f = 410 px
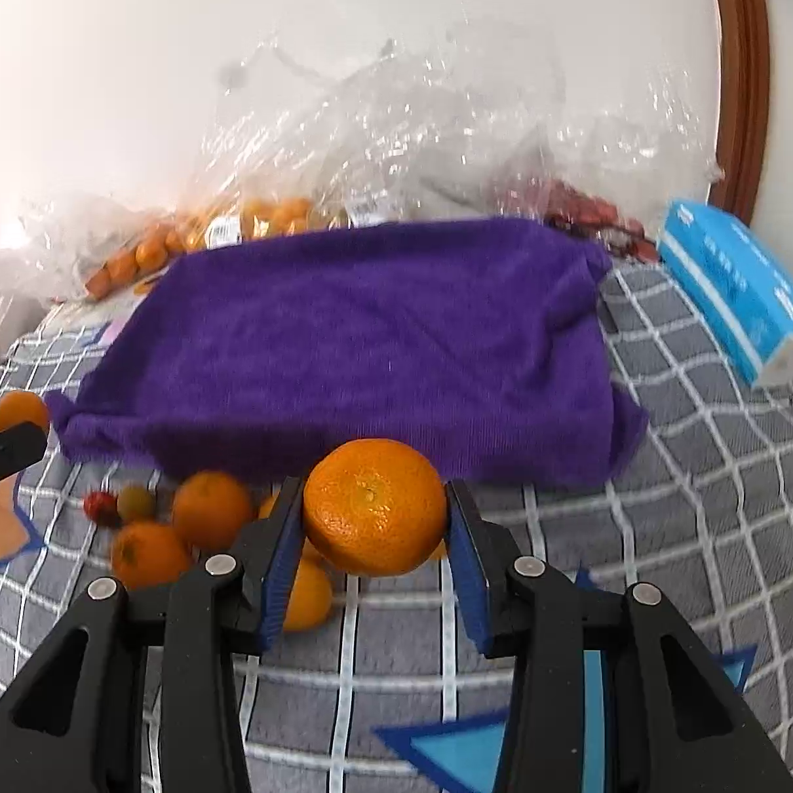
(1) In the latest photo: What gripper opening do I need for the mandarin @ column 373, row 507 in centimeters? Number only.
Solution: 3.7
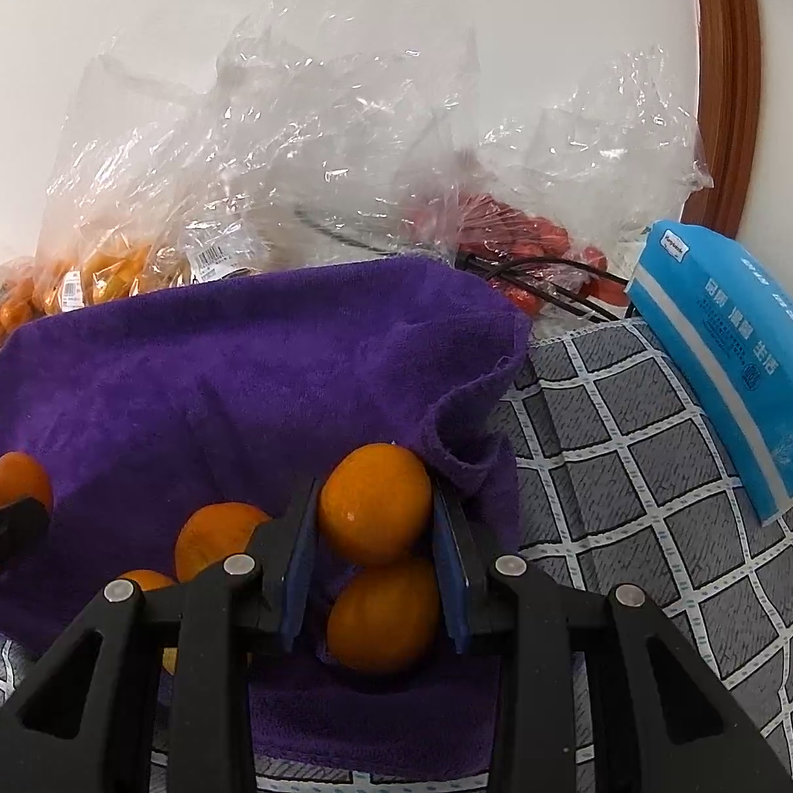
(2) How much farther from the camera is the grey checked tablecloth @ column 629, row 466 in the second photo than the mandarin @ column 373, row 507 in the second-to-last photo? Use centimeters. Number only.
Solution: 5.0
